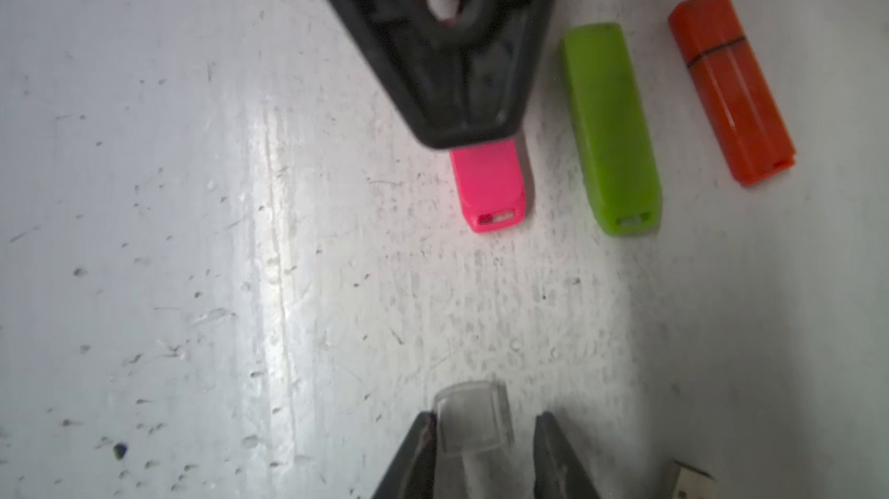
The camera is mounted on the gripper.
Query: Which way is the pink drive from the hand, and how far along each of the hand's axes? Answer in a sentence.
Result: You'd move 0.0 centimetres to the left, 6.0 centimetres up and 3.1 centimetres forward.
